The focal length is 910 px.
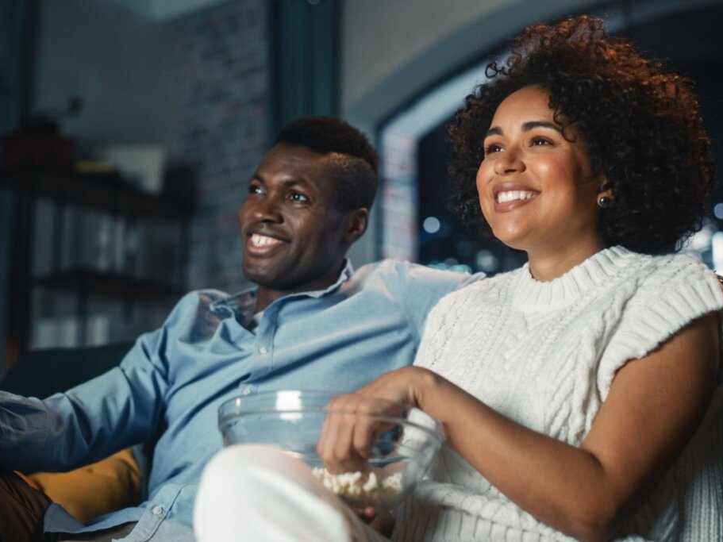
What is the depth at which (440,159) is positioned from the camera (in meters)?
4.48

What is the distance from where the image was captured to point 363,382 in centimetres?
182

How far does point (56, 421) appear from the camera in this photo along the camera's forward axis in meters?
1.71

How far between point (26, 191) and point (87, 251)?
1.62 ft

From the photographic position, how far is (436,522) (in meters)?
1.26

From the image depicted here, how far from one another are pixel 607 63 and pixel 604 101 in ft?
0.31

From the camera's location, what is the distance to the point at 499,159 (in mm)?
1399

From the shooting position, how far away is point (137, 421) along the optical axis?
1911mm

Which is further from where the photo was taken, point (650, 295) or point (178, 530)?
point (178, 530)

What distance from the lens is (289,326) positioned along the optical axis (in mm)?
1913

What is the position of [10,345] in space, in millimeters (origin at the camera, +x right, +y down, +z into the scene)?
(-1651, 351, 4309)

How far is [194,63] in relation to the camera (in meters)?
5.14

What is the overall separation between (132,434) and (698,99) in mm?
1280

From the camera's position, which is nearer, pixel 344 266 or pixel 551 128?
pixel 551 128

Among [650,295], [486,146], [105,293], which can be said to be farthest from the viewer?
[105,293]

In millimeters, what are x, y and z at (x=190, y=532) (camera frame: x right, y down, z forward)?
(-306, 469, 1635)

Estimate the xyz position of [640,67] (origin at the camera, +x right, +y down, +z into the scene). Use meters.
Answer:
(0.44, -0.32, 1.43)

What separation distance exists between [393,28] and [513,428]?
3351mm

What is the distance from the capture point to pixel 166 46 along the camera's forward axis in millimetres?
5216

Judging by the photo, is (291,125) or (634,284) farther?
(291,125)

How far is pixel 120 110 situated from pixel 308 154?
3.23 meters

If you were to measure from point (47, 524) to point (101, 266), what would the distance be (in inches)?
133

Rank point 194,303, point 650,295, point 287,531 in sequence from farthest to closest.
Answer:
point 194,303
point 650,295
point 287,531
